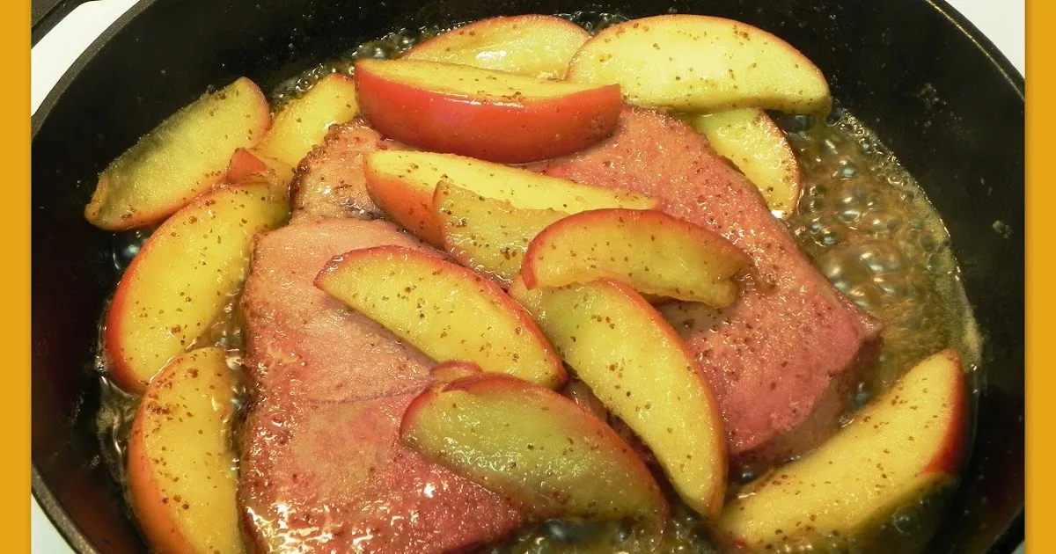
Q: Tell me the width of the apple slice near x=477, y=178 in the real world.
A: ~0.9 in
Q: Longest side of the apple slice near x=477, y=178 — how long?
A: ~2.9 in
